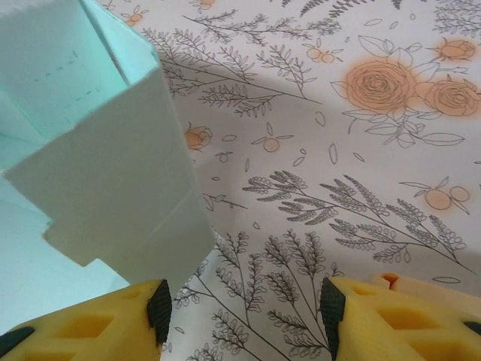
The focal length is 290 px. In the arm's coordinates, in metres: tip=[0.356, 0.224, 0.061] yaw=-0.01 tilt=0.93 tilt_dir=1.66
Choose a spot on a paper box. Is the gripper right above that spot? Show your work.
Paper box: pixel (94, 150)
Spot straight below the gripper: (258, 305)
Error right in the image ~ -0.026 m
Error up in the image ~ 0.024 m
Image right, in the arm's axes = (cos(yaw), sin(yaw)) = (cos(-0.01), sin(-0.01)) = (1.000, -0.010)
Image up, in the arm's axes = (-sin(yaw), cos(yaw)) = (0.010, 1.000)
Move = error right * image right + error up * image up = -0.026 * (1.000, -0.010) + 0.024 * (0.010, 1.000) = (-0.026, 0.024) m
Target = tip + move = (0.356, 0.224) + (-0.026, 0.024) = (0.330, 0.248) m
Length of the move = sqrt((-0.026)**2 + 0.024**2) = 0.035 m
Lined up (within 0.02 m)? 0.035 >= 0.02, so no
